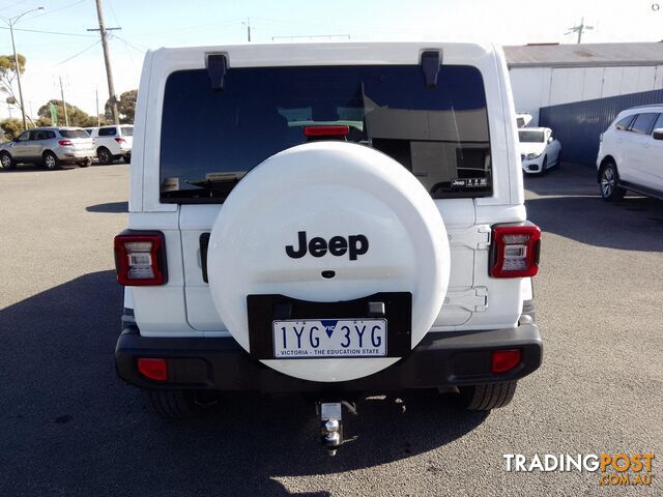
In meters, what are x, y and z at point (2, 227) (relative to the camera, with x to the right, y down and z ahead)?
(-6.12, -0.40, 9.01)

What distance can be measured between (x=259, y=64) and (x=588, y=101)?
64.8 feet

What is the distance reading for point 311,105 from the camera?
2303 millimetres

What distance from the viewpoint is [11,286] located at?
5.65m

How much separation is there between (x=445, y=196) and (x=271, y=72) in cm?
98

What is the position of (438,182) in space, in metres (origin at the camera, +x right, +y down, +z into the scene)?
(0.49, -0.30, 2.23)

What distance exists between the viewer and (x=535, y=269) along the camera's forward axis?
230cm

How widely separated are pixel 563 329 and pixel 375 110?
9.78 feet

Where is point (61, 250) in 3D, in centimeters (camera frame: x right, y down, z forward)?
(-403, 2, 722)

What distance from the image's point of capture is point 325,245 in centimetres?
194

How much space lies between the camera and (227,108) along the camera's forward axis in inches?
88.4

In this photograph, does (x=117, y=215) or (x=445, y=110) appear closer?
(x=445, y=110)

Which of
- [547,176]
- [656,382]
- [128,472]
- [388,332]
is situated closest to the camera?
[388,332]

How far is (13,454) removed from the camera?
2.68 m

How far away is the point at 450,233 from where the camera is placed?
221 cm

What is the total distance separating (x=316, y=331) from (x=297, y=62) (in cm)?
121

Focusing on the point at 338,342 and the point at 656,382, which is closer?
the point at 338,342

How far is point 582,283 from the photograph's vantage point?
17.8 ft

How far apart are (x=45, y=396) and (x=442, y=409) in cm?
264

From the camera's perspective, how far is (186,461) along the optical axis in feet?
8.52

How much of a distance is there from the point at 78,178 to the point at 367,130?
58.8 feet

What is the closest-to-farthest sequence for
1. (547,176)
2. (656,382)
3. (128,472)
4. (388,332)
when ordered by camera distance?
(388,332) < (128,472) < (656,382) < (547,176)

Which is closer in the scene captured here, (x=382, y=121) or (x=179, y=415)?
(x=382, y=121)
